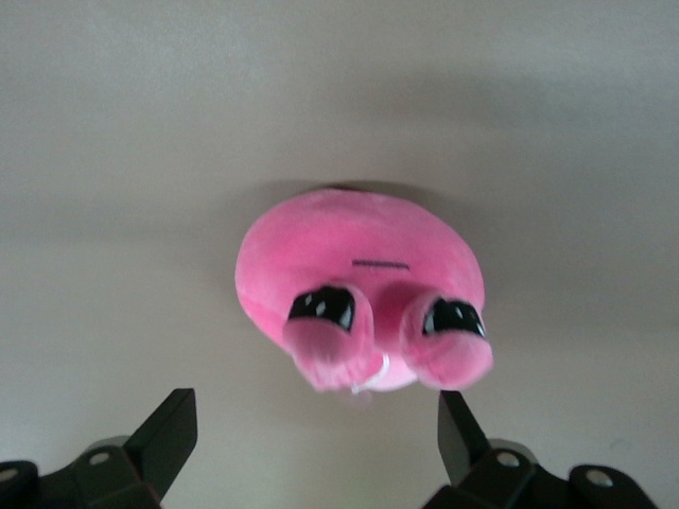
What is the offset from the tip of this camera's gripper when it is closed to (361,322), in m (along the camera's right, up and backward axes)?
(0.020, 0.030, -0.046)

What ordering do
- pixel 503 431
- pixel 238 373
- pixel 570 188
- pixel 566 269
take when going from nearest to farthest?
1. pixel 570 188
2. pixel 566 269
3. pixel 238 373
4. pixel 503 431

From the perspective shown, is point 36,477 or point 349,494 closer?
point 36,477

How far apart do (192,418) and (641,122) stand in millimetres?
398

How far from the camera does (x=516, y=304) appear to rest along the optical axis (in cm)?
41.1

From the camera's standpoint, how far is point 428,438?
0.484 metres

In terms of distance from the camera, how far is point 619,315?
418 mm

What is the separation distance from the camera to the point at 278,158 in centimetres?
34.8

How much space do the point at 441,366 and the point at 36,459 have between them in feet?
1.769

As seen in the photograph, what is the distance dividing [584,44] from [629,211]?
155 millimetres

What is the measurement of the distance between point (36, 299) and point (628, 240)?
57.3 centimetres

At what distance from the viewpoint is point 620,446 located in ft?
1.627

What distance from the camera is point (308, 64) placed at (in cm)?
31.8

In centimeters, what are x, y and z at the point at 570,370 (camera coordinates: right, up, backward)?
(24.9, -12.2, -44.6)

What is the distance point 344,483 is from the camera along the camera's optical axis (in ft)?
1.687

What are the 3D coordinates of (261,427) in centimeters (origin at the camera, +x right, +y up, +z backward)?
(-9.4, -19.5, -47.4)

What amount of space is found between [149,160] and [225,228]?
8.4 centimetres

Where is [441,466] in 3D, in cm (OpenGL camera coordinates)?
(12.2, -25.6, -50.5)

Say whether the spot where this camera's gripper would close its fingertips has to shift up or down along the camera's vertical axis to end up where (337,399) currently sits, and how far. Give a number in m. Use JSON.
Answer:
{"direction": "down", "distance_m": 0.094}

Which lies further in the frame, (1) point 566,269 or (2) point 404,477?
(2) point 404,477

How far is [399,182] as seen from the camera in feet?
1.174

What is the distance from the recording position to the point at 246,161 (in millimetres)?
348

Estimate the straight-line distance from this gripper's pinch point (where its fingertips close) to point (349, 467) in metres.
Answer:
0.390

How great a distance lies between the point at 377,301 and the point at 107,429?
0.409 metres

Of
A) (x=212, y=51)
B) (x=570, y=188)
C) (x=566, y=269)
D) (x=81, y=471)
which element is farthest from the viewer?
(x=566, y=269)

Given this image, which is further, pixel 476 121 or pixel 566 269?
pixel 566 269

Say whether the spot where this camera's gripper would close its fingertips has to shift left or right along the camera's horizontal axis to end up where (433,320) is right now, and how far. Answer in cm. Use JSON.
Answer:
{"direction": "right", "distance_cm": 5.8}
